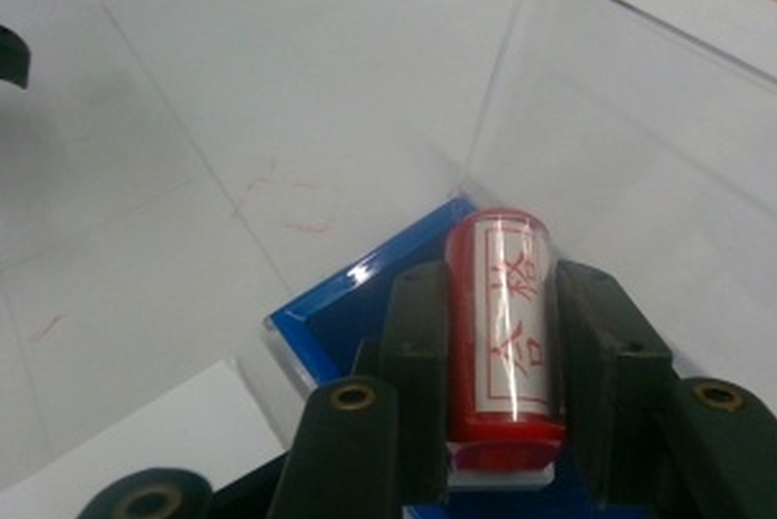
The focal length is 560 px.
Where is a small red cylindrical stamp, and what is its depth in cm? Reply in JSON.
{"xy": [507, 430], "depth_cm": 8.4}
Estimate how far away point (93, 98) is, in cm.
28.5
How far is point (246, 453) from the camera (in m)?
0.17
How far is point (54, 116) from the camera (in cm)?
27.7
